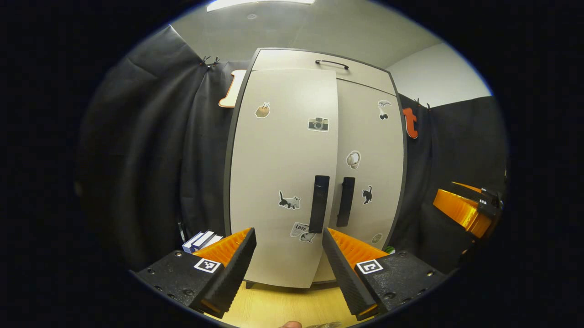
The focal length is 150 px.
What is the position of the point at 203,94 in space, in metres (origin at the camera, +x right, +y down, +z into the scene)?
(-0.605, -0.569, 0.745)

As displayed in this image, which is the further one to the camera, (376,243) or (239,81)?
(239,81)

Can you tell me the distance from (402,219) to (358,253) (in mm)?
1022

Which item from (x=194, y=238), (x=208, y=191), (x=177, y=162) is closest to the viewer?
(x=194, y=238)

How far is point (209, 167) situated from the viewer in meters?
0.79

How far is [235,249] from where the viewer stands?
0.10 m

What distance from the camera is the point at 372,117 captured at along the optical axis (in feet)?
1.17

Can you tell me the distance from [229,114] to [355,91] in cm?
72.8

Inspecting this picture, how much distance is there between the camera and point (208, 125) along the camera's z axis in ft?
2.54

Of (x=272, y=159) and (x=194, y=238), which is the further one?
(x=194, y=238)

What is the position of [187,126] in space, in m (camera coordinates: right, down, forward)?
(-0.651, -0.286, 0.713)

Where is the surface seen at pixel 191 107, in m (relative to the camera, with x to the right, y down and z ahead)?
(-0.650, -0.438, 0.707)

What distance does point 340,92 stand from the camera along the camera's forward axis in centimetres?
36.0

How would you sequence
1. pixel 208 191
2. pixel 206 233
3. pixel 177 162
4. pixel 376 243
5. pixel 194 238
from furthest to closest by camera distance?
pixel 208 191
pixel 177 162
pixel 206 233
pixel 194 238
pixel 376 243

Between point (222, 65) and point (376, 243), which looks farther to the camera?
point (222, 65)

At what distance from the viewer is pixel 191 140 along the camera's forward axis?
73.6 centimetres

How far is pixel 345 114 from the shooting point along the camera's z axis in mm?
355

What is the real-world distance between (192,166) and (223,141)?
269 mm

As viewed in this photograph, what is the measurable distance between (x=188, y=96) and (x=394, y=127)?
1070mm

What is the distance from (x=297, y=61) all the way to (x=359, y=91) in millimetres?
236

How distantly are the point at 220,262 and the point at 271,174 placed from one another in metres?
0.24

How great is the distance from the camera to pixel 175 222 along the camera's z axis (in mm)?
637

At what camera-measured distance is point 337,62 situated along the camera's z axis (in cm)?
37.5
